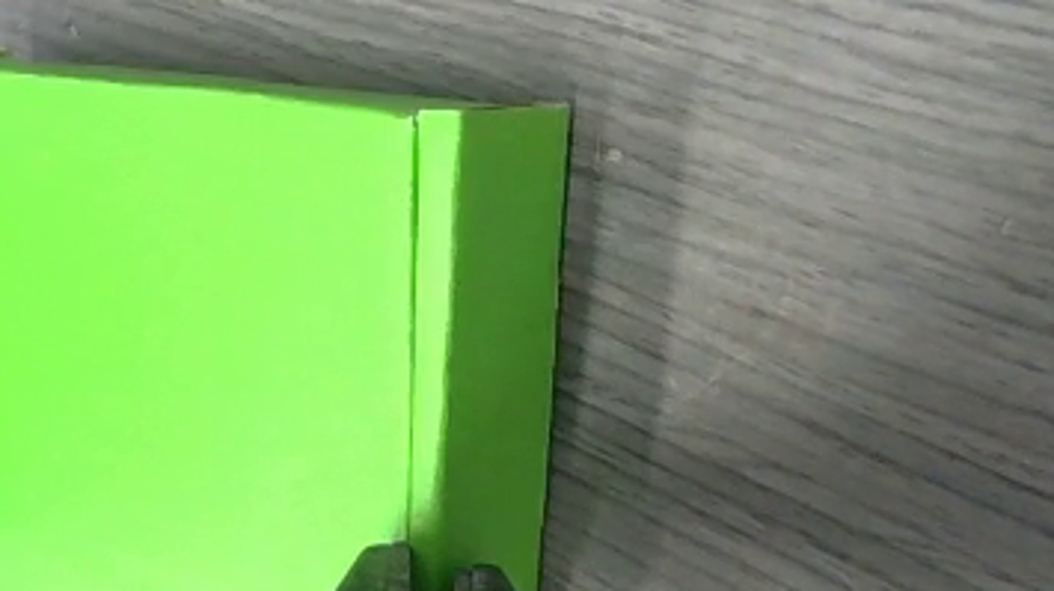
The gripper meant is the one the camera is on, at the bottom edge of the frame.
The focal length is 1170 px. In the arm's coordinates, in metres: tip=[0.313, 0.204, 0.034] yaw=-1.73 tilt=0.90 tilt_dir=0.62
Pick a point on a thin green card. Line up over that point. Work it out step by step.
Thin green card: at (233, 322)
Going straight down, the gripper lands at: (523, 538)
Error right in the image: about -0.030 m
Error up in the image: about 0.031 m
Image right, in the arm's axes = (cos(yaw), sin(yaw)) = (cos(-1.73), sin(-1.73)) = (-0.159, -0.987)
Image up, in the arm's axes = (-sin(yaw), cos(yaw)) = (0.987, -0.159)
Move = error right * image right + error up * image up = -0.030 * (-0.159, -0.987) + 0.031 * (0.987, -0.159) = (0.035, 0.025) m
Target = tip + move = (0.313, 0.204) + (0.035, 0.025) = (0.348, 0.229) m
Length of the move = sqrt(0.035^2 + 0.025^2) = 0.043 m
Lined up already (within 0.02 m)? 0.043 >= 0.02, so no
